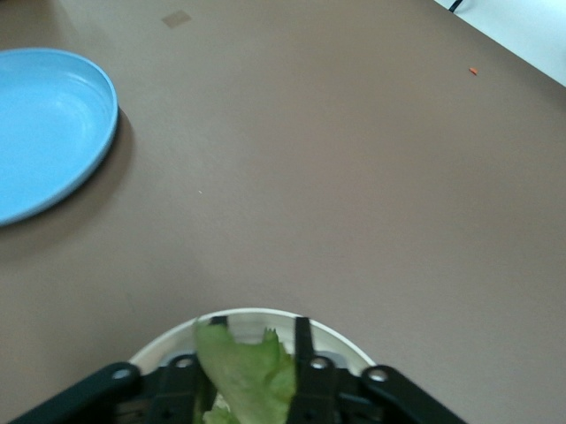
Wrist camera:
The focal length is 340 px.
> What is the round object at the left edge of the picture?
A blue plate
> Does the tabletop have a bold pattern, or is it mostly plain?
It is mostly plain, in a grayish-brown color.
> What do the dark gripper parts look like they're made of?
Black plastic with metal screws
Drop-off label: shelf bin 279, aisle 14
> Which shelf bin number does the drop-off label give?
Bin 279
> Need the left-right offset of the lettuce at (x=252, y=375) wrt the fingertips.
left: 0.2cm
